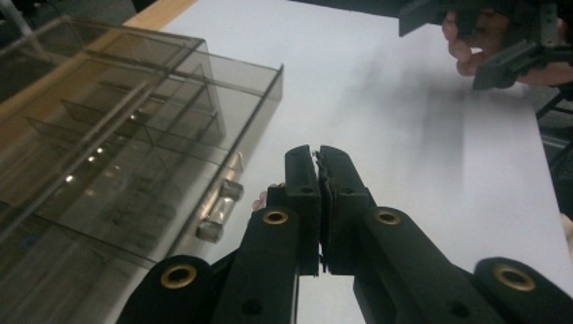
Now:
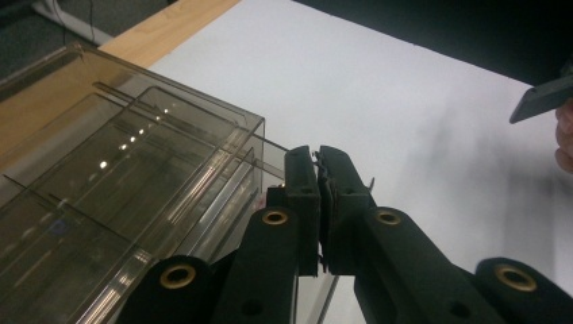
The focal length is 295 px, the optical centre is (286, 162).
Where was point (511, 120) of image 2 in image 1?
[400, 34]
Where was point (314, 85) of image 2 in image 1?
[265, 51]
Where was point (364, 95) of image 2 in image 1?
[307, 52]
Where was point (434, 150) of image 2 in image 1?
[366, 83]
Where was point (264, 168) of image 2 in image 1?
[212, 84]
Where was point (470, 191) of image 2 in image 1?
[396, 106]
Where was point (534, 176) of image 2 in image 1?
[449, 90]
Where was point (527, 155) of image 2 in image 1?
[444, 77]
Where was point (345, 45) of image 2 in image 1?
[290, 19]
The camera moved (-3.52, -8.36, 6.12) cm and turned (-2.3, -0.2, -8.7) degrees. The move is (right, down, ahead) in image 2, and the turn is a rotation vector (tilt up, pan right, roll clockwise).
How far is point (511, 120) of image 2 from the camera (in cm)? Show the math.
Match in image 1: (400, 34)
Lens distortion: small
Without the rotation = (400, 34) rotated by (2.3, 0.2, 8.7) degrees = (422, 39)
Disparity in x = 422 - 511 = -89 px
Pixels from centre = 422 - 286 = 136 px
Depth = (focal length * move right - pixels from centre * move ahead) / disparity = (295 * (-3.52) - 136 * 6.12) / (-89) = (-1038.4 - 832.32) / (-89) = -1870.72 / (-89) = 21.0 cm
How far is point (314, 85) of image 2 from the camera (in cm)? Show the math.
Match in image 1: (265, 51)
Lens distortion: small
Without the rotation = (265, 51) rotated by (2.3, 0.2, 8.7) degrees = (284, 35)
Disparity in y = 35 - 85 = -50 px
Pixels from centre = 35 - 162 = -127 px
Depth = (focal length * move down - pixels from centre * move ahead) / disparity = (295 * (-8.36) - (-127) * 6.12) / (-50) = (-2466.2 - (-777.24)) / (-50) = -1688.96 / (-50) = 33.8 cm
